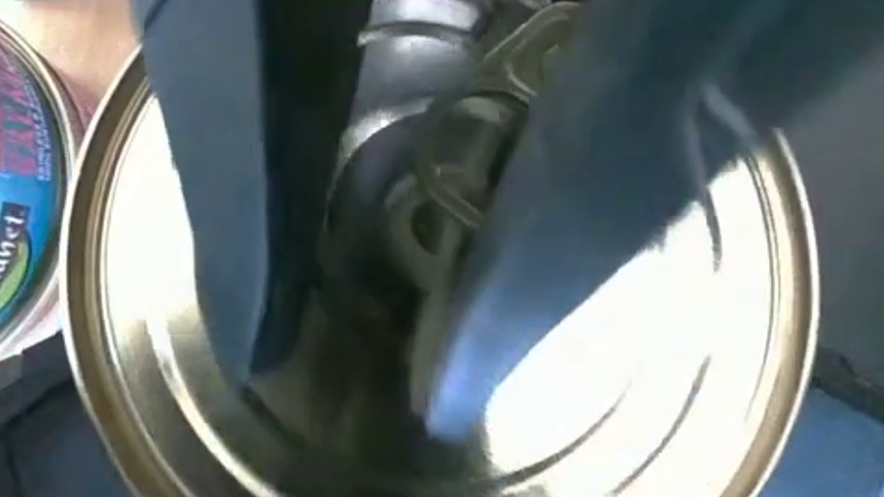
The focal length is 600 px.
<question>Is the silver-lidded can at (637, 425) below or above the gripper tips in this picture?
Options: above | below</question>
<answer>below</answer>
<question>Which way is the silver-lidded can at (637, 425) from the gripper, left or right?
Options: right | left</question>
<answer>right</answer>
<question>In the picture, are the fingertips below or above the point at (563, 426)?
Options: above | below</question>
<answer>above</answer>
